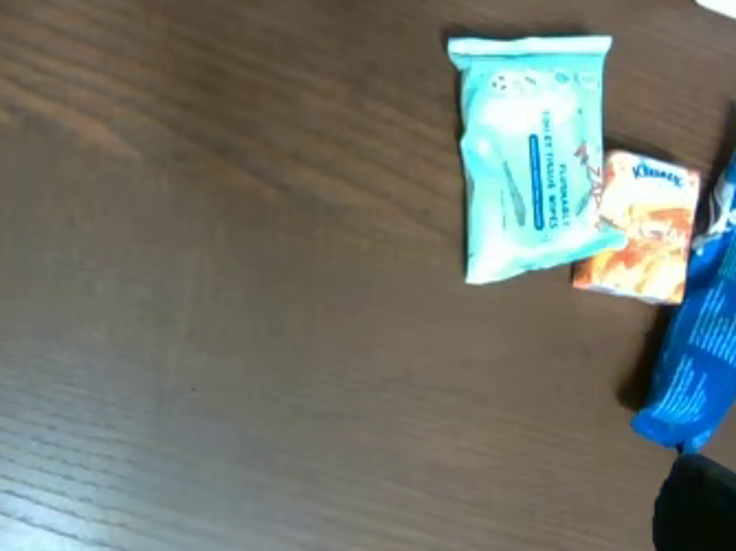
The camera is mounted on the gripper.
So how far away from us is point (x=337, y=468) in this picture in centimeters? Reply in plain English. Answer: Its depth is about 36.4 centimetres.
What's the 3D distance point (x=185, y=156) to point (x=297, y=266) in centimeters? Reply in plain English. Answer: About 7.8 centimetres, straight-line.
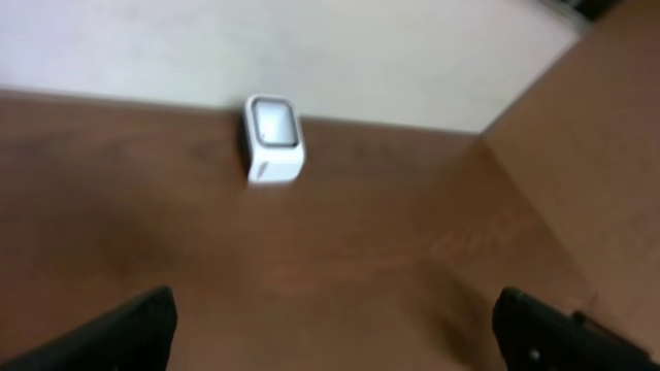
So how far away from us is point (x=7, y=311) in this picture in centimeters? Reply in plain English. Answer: Its depth is about 31.1 centimetres.
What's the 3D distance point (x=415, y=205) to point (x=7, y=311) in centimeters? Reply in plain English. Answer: About 63.2 centimetres, straight-line.
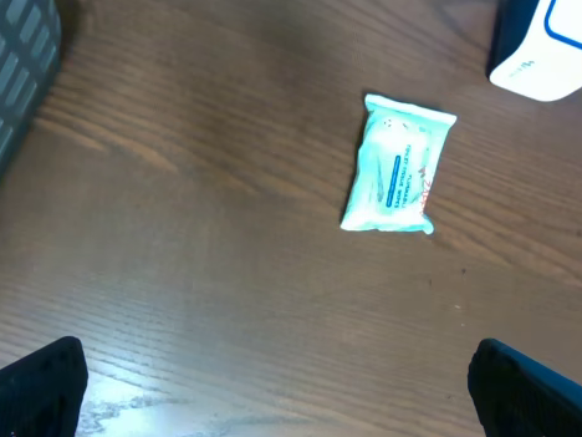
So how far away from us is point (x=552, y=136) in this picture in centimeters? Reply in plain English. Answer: Its depth is about 45.7 centimetres.
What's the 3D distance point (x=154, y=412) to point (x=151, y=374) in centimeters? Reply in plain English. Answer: About 3.2 centimetres, straight-line.
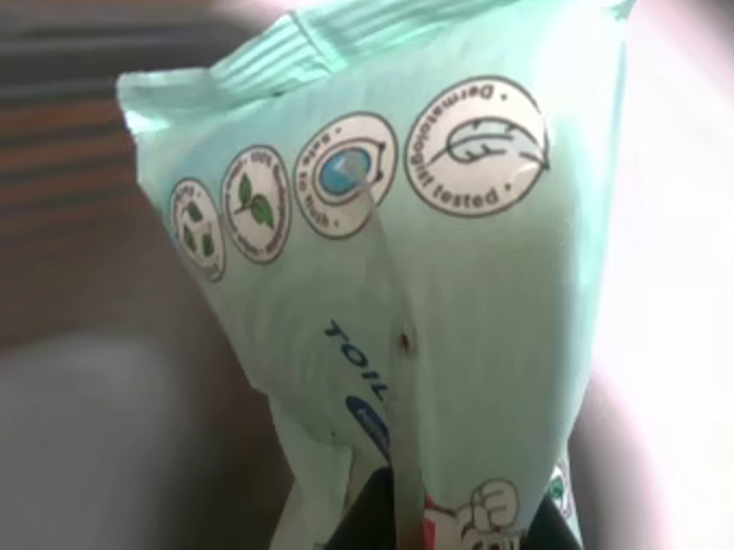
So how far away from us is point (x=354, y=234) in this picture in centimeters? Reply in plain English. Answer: Its depth is about 9.3 centimetres.
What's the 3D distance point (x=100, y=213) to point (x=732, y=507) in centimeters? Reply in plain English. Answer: About 44.9 centimetres, straight-line.
